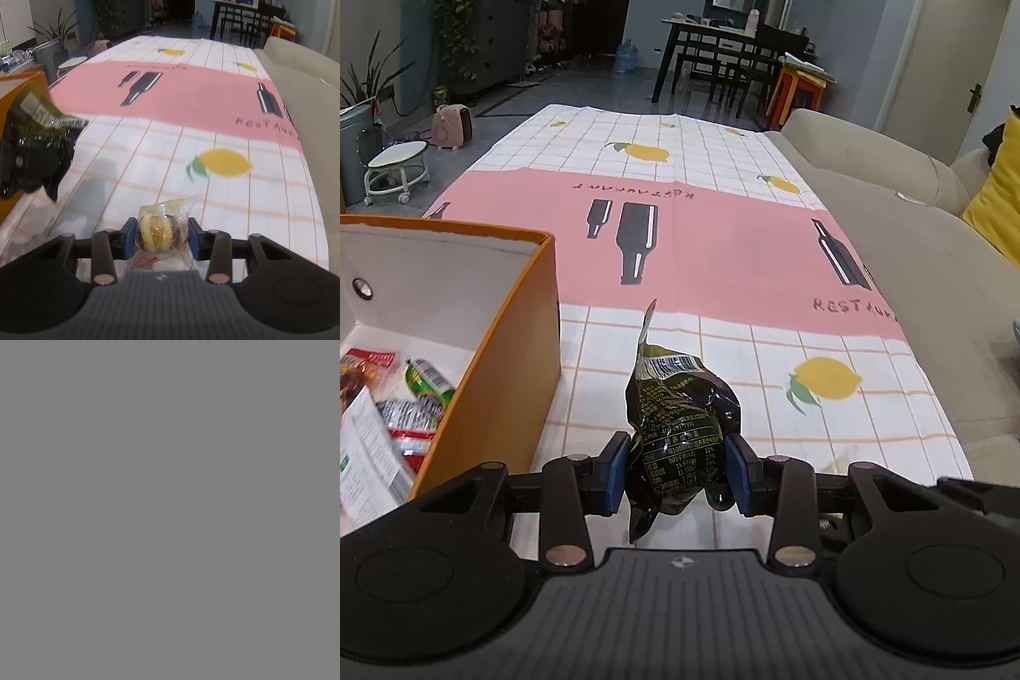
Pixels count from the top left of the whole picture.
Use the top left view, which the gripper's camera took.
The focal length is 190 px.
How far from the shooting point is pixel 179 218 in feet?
0.42

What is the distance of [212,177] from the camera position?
214 mm

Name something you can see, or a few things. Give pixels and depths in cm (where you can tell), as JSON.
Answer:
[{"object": "clear-wrapped yellow pastry", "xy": [159, 231]}, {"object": "green packet", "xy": [40, 130], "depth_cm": 12.1}]

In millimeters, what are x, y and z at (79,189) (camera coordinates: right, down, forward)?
(-100, 21, 200)

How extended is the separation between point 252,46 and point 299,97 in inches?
121.31

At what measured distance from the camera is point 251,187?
0.20 m

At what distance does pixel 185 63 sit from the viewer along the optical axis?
467 millimetres

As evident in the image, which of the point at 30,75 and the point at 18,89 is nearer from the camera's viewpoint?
the point at 18,89

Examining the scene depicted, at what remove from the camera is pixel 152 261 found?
12.7 cm

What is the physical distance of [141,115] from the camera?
0.958 ft

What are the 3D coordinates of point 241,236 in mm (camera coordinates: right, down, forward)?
(68, 61, 167)

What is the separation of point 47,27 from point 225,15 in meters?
2.66

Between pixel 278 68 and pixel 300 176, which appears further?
pixel 278 68

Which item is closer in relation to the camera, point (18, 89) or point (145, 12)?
point (18, 89)

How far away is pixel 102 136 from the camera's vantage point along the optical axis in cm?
26.0

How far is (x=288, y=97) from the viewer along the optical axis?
0.38m

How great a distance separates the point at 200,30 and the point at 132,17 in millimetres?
1490

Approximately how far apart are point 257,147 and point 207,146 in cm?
7.1
